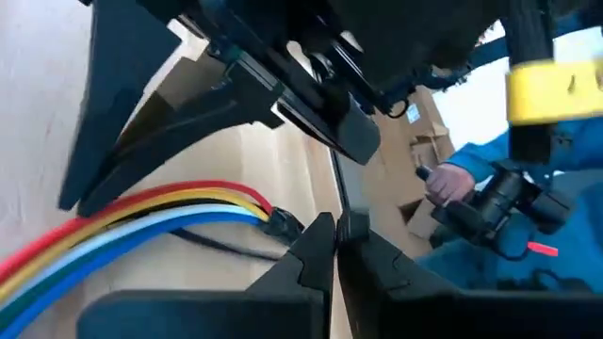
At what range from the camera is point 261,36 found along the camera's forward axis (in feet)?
0.34

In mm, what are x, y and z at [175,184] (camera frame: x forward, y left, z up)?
(159, 67, -6)

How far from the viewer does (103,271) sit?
123 mm

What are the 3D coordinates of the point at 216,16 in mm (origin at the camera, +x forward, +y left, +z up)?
(100, 29, 51)

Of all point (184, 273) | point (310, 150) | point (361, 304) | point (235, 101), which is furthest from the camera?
point (310, 150)

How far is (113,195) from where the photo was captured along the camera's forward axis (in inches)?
4.34

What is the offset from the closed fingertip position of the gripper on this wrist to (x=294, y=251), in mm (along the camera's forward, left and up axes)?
(-36, 12, 0)

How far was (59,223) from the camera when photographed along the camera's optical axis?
0.387 feet

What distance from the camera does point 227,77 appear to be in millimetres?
97

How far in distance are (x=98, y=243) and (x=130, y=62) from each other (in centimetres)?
7.6

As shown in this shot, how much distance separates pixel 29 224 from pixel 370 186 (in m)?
2.68

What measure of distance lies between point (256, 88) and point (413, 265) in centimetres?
7.2

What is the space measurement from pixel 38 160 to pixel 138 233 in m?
0.05

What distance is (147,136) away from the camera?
0.10 metres

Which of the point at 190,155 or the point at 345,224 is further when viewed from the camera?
the point at 190,155

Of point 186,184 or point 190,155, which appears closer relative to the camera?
point 186,184

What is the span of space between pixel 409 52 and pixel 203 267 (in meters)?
0.14

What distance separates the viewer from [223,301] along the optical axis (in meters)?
0.04

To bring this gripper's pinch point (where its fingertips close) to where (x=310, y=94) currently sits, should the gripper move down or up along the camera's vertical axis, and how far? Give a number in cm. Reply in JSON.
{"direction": "up", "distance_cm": 5.2}

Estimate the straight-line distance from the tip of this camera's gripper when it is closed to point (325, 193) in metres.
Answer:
0.20

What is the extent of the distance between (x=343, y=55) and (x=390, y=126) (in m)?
2.49

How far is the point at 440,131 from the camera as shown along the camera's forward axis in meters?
2.86

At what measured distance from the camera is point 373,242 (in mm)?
78

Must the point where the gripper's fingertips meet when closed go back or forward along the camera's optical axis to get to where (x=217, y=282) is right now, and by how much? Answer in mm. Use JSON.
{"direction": "forward", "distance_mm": 55}

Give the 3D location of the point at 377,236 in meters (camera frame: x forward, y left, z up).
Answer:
(0.083, -0.020, -0.018)

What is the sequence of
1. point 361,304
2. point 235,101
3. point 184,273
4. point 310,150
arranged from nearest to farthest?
point 361,304 < point 235,101 < point 184,273 < point 310,150

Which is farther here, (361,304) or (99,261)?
(99,261)
